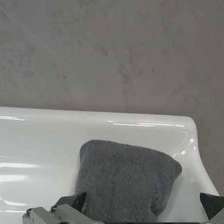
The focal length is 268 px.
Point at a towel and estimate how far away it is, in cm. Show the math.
Position in the image: (125, 179)
Endpoints: (77, 176), (170, 193)
Size in the image = √((170 - 77)² + (193 - 176)²) = 95 px
Actual size ≈ 8.4 cm
Distance from the camera = focal length · actual size / size in the image = 268 · 8.4 / 95 = 23.7 cm
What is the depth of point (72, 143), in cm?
29.2
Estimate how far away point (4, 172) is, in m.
0.282
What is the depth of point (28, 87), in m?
0.291
